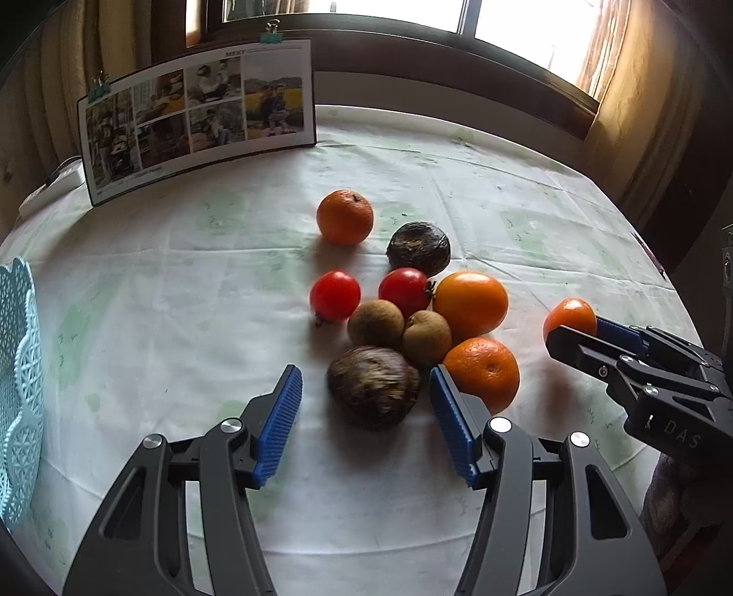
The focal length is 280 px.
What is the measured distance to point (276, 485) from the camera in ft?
0.322

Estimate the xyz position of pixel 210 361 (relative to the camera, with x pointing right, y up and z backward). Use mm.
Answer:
(-80, -32, -129)

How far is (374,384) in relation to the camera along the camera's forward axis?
10.8 centimetres

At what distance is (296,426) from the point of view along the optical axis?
0.381 feet

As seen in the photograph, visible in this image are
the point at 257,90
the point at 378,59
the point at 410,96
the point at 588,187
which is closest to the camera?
the point at 257,90

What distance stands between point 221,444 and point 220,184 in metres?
0.248

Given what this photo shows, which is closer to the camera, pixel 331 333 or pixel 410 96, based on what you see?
pixel 331 333

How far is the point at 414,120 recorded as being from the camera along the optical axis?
35.7 cm

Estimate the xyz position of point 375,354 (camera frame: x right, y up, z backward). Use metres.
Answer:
(0.005, -0.023, -0.120)

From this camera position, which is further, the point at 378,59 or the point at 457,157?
the point at 378,59

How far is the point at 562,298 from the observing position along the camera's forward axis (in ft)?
0.623

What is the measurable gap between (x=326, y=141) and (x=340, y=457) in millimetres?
331

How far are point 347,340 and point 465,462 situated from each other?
0.091 meters

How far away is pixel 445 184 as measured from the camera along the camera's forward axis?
270 mm

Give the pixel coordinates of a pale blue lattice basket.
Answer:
[19, 367]

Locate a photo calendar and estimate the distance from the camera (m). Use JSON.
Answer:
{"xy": [197, 115], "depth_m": 0.219}

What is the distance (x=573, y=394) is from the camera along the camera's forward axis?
5.41 inches

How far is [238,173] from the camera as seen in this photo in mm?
246

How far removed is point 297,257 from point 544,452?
171 mm
